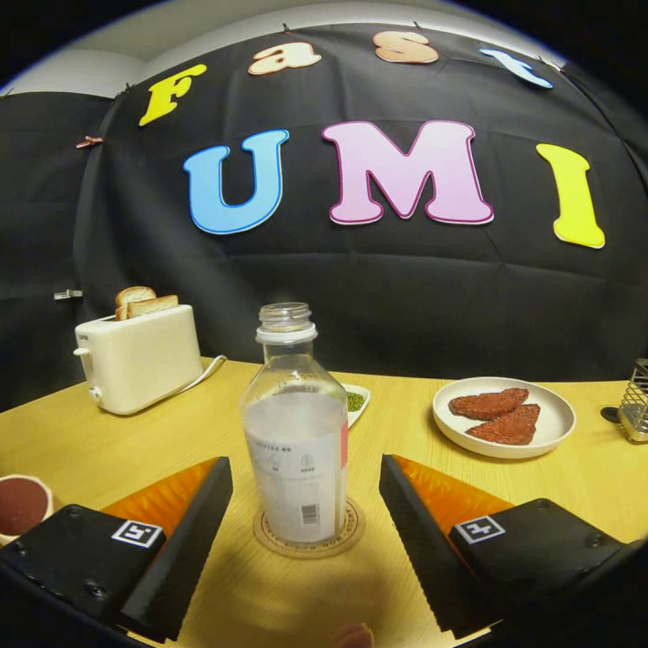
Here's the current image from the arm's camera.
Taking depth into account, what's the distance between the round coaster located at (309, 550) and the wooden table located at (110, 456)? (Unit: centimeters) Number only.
29.1
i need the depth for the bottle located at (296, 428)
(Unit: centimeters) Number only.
12.8
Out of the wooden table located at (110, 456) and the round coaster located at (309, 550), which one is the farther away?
wooden table
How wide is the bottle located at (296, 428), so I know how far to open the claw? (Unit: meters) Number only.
0.051
